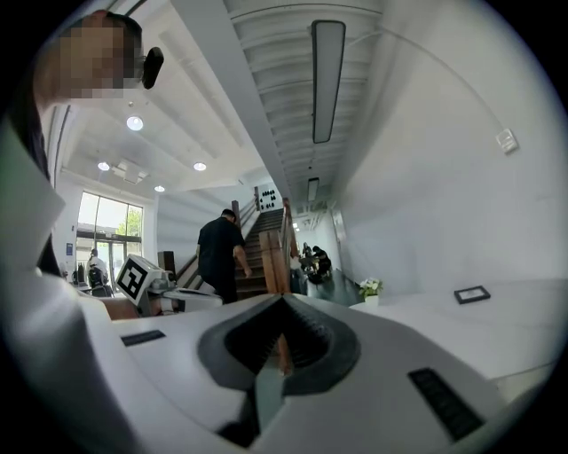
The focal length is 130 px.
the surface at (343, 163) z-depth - 2.27 m
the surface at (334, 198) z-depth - 3.39 m
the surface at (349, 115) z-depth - 1.34 m
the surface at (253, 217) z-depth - 4.74 m
